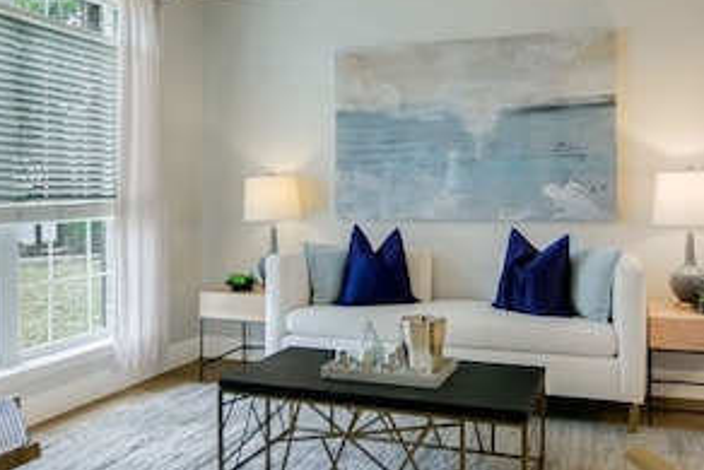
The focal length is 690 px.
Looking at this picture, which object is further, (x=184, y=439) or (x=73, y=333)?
(x=73, y=333)

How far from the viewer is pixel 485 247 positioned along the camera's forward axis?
4365 millimetres

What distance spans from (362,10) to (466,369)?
2.67m

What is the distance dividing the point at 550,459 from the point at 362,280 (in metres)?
1.51

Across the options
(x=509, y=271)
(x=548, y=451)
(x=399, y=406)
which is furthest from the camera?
(x=509, y=271)

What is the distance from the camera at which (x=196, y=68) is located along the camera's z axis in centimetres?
491

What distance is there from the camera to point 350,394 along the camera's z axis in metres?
2.65

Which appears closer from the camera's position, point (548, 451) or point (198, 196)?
point (548, 451)

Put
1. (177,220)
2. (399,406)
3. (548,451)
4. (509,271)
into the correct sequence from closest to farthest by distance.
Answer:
(399,406) < (548,451) < (509,271) < (177,220)

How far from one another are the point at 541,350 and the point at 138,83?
2.78 m

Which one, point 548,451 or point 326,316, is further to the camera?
point 326,316

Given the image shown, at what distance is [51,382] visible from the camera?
379 cm

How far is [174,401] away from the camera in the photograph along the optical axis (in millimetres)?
3999

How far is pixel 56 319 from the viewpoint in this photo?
3930mm

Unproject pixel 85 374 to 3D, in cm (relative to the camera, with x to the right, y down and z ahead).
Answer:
(-151, 77, 400)

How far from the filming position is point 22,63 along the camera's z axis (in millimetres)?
3522

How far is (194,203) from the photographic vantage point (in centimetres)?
494

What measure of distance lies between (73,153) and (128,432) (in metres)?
1.56

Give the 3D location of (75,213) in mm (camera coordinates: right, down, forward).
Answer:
(-1560, -135, 3917)

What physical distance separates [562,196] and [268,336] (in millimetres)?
1946

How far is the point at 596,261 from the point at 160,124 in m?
2.79

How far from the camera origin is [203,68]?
4.97 m

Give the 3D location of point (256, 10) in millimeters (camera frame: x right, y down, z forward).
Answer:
(-683, -1613, 4820)
